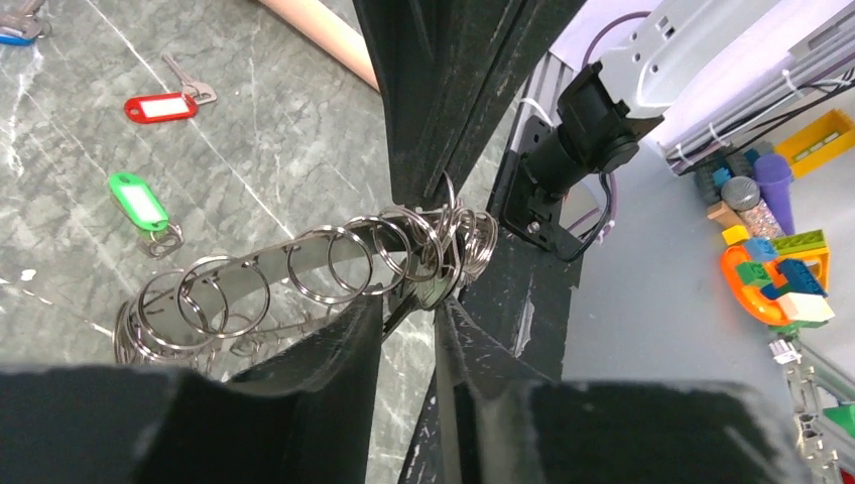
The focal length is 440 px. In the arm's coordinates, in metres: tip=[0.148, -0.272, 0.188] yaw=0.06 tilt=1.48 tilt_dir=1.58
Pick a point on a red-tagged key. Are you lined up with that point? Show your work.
Red-tagged key: pixel (170, 106)
Going straight down, the gripper lands at: (408, 295)
Error right in the picture ≈ -0.129 m
Error up in the picture ≈ 0.200 m
Picture right, in the arm's axes = (cos(yaw), sin(yaw)) = (cos(0.06), sin(0.06)) = (0.998, 0.060)
Picture up, in the arm's axes = (-sin(yaw), cos(yaw)) = (-0.060, 0.998)
Move = error right · picture right + error up · picture up = -0.129 · (0.998, 0.060) + 0.200 · (-0.060, 0.998) = (-0.141, 0.192) m
Goal = tip + move = (0.148, -0.272) + (-0.141, 0.192) = (0.007, -0.080) m
Distance to move = √((-0.141)² + 0.192²) = 0.238 m
Lined up (within 0.02 m)? 0.238 ≥ 0.02, so no
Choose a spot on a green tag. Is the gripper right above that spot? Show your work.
Green tag: pixel (132, 192)
Going straight down, the gripper lands at: (408, 295)
Error right in the picture ≈ -0.126 m
Error up in the picture ≈ 0.116 m
Picture right, in the arm's axes = (cos(yaw), sin(yaw)) = (cos(0.06), sin(0.06)) = (0.998, 0.060)
Picture up, in the arm's axes = (-sin(yaw), cos(yaw)) = (-0.060, 0.998)
Move = error right · picture right + error up · picture up = -0.126 · (0.998, 0.060) + 0.116 · (-0.060, 0.998) = (-0.133, 0.108) m
Goal = tip + move = (0.148, -0.272) + (-0.133, 0.108) = (0.015, -0.164) m
Distance to move = √((-0.133)² + 0.108²) = 0.171 m
Lined up (within 0.02 m)? 0.171 ≥ 0.02, so no
